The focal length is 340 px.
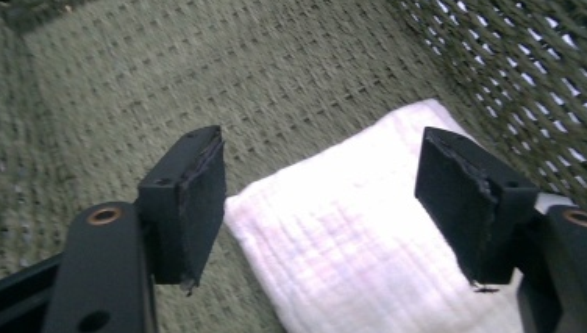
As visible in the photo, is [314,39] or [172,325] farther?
[314,39]

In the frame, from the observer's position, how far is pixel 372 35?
0.758 ft

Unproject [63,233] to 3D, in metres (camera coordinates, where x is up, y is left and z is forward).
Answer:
(-0.038, 0.132, 0.196)

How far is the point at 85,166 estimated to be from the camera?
0.748 feet

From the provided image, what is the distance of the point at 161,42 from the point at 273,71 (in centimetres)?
8.9

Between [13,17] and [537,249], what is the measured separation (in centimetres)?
34.3

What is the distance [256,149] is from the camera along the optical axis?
21.8cm

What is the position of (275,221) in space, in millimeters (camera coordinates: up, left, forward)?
(-29, 9, 181)

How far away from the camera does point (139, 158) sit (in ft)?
0.738

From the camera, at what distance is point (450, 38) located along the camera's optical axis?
19.5 centimetres

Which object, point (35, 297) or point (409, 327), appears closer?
point (35, 297)

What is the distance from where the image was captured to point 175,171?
0.079 metres

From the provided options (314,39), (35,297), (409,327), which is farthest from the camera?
(314,39)

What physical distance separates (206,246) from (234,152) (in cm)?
13.6

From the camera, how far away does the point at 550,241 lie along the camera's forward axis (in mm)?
62

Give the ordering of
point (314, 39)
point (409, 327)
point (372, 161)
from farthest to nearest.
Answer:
point (314, 39) → point (372, 161) → point (409, 327)

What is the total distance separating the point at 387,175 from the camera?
0.182 meters

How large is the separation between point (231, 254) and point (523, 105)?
17.9 cm

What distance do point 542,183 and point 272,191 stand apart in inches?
5.98

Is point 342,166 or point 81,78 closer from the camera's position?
point 342,166

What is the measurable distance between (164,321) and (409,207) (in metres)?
0.152

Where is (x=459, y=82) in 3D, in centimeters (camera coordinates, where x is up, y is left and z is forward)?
(5.3, -10.4, 20.8)

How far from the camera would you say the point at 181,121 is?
0.229m
